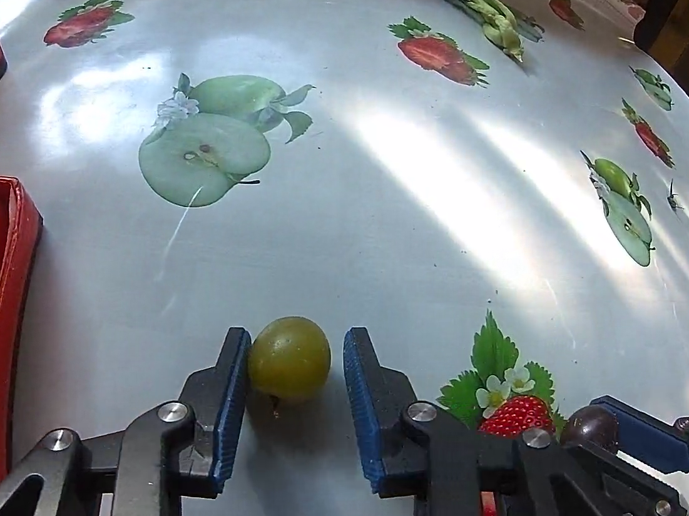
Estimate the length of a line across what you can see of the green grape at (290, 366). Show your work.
True span ≈ 2.7 cm
Opposite edges: (271, 322), (306, 401)
Span in pixels = √((306 − 271)² + (401 − 322)²) = 86 px
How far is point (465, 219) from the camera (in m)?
0.168
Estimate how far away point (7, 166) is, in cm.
15.7
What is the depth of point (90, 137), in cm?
17.1
